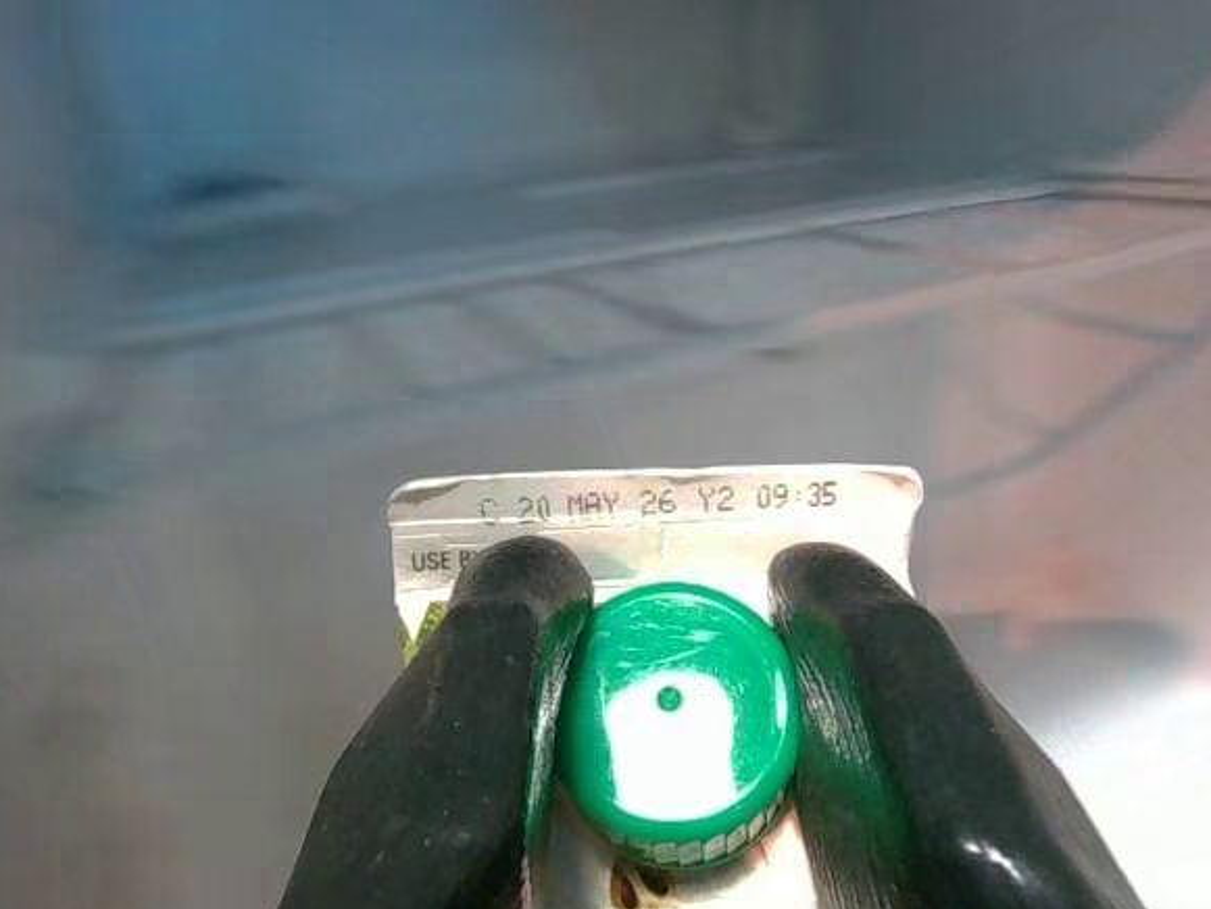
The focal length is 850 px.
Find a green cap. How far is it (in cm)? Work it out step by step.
Position in the image: (680, 709)
Edge pixels: (678, 584), (678, 866)
Apparent size = 866 - 584 = 282 px
Real size ≈ 2.9 cm
Distance from the camera = focal length * real size / apparent size = 850 * 2.9 / 282 = 8.7 cm
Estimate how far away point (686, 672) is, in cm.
9.0
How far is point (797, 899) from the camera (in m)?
0.09
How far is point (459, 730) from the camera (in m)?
0.07
